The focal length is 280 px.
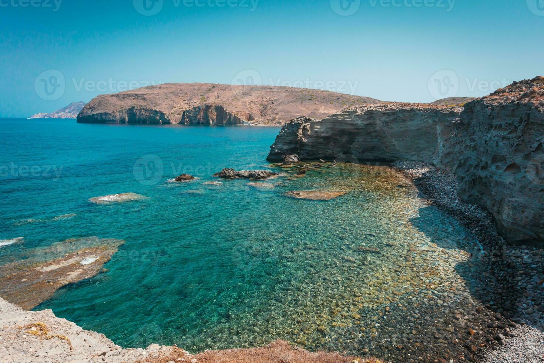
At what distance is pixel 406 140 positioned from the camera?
5269 cm

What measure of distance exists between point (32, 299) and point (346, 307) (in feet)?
61.4

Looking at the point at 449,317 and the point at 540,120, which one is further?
the point at 540,120

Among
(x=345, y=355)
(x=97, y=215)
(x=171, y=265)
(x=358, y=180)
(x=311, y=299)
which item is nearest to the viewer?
(x=345, y=355)

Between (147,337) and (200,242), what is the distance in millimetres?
10694

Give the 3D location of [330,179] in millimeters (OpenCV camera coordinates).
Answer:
(9377, -327, 45656)

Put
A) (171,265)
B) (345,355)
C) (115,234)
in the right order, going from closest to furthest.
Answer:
1. (345,355)
2. (171,265)
3. (115,234)

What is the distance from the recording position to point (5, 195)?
3806 cm

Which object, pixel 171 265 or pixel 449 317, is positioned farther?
pixel 171 265

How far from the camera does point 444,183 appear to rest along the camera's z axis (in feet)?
122

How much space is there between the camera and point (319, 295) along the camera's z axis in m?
17.2

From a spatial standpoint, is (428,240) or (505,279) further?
(428,240)

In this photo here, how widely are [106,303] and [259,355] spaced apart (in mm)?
10750

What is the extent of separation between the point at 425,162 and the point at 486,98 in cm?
2207

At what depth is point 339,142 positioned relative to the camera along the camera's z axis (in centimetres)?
5972

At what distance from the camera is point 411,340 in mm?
13453

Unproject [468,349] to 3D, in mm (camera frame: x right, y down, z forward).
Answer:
(8859, 7542, 12781)

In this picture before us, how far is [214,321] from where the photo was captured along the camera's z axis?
15.2 m

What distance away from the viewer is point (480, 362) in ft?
39.3

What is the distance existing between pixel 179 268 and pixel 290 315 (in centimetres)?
923

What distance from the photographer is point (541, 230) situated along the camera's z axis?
18.2 m

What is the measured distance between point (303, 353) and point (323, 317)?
10.6 ft

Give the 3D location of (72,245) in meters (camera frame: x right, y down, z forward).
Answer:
(-16.84, 5.40, 23.98)
